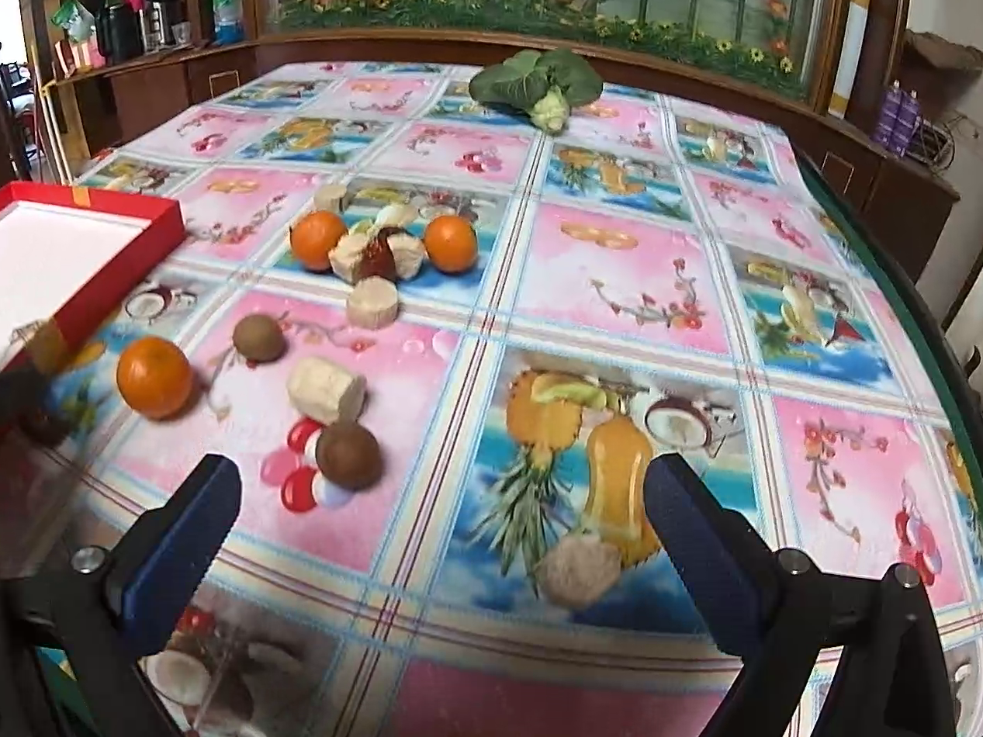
Q: An arrow drawn on the photo from the leafy green vegetable at (536, 84) to the brown fruit at (347, 453) points which way horizontally, right or left?
A: left
Q: In the image, which direction should the brown fruit at (347, 453) be nudged to increase its distance from the leafy green vegetable at (536, 84), right or left?
A: left
Q: To get the brown fruit at (347, 453) sharp after focusing on the leafy green vegetable at (536, 84), would the focus have to move closer in?
A: yes
Q: Once the picture is rotated 180 degrees, which would have the larger top-origin y pixel value, the brown fruit at (347, 453) or the leafy green vegetable at (536, 84)?
A: the leafy green vegetable
